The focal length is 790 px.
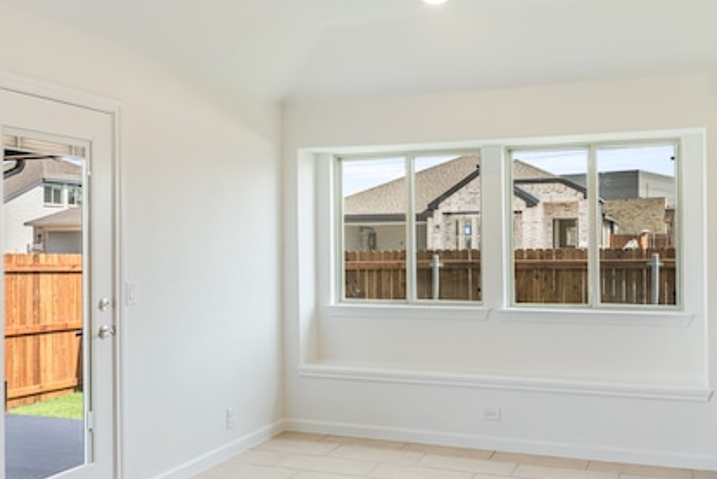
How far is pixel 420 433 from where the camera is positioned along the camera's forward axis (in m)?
5.36

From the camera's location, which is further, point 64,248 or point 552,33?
point 552,33

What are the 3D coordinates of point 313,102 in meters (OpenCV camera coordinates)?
(-0.32, -0.97, 5.62)

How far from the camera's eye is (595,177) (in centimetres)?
524

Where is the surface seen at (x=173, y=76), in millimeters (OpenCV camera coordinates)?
(-1055, -929, 4537)

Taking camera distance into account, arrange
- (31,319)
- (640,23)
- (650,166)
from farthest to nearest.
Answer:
(650,166) → (640,23) → (31,319)

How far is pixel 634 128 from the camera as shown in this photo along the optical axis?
15.8 ft

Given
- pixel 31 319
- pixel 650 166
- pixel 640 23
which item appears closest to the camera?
pixel 31 319

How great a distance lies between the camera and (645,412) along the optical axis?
15.7 ft

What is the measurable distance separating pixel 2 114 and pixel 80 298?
37.4 inches

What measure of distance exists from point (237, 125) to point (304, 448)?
2.17 metres

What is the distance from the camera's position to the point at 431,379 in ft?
17.5

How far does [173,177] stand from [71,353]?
1.19m

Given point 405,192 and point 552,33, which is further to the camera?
point 405,192

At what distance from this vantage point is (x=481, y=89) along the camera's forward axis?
5.15 metres

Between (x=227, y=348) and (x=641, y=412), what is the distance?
2610 millimetres

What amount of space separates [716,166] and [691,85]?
514mm

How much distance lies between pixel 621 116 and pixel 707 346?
58.6 inches

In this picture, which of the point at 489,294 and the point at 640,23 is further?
the point at 489,294

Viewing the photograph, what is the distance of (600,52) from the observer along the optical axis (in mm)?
4606

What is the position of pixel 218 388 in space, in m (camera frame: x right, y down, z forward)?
(-0.87, 0.93, 4.94)

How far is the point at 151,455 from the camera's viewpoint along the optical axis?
4338 millimetres

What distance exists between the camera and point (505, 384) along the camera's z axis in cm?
511
